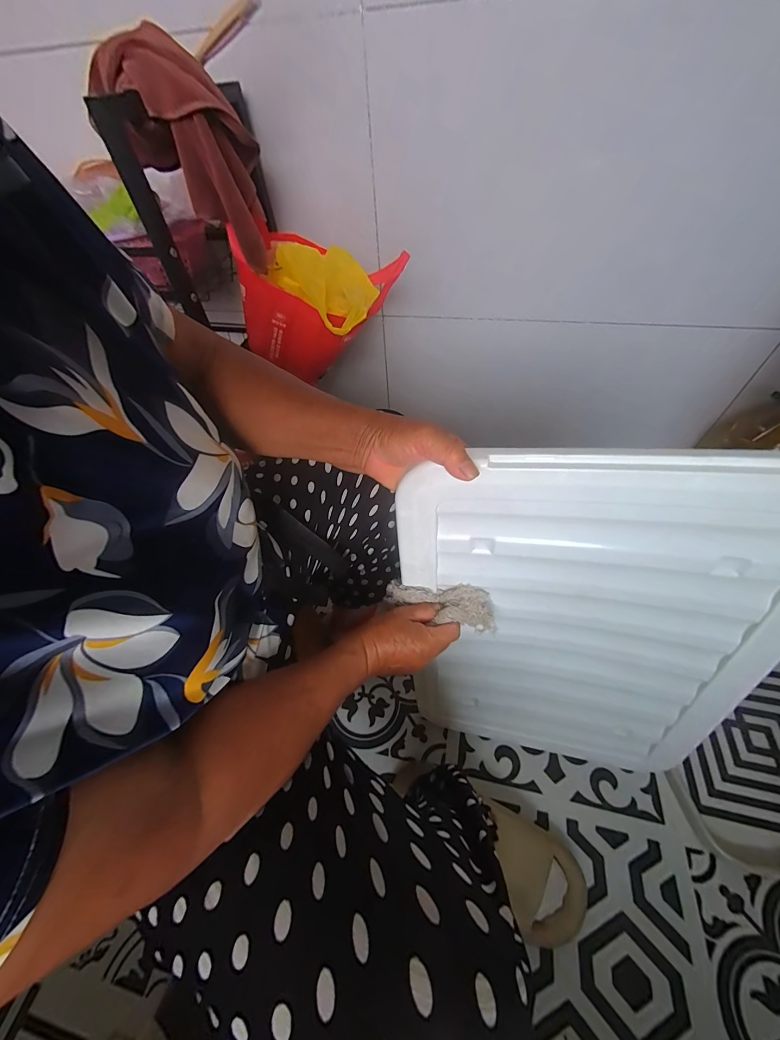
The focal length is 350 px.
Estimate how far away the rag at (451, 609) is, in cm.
42.7
